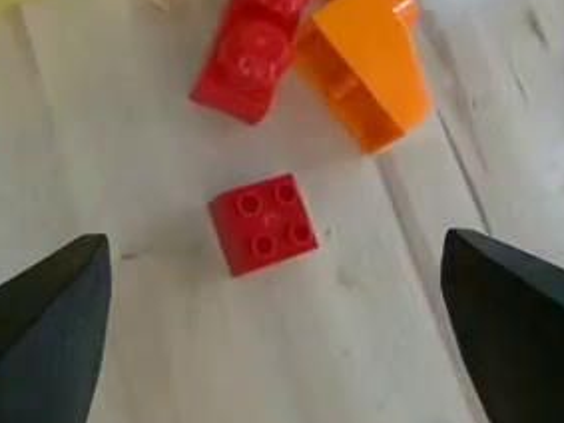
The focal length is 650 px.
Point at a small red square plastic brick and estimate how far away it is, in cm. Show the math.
Pixel: (262, 222)
Endpoints: (220, 238), (305, 210)
Span in pixels = sqrt((305 - 220)^2 + (238 - 210)^2) = 89 px
Actual span: about 3.5 cm
Distance from the camera = focal length * actual span / span in pixels = 650 * 3.5 / 89 = 25.6 cm
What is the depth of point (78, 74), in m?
0.26
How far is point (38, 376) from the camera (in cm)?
7.6
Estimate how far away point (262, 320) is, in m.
0.25
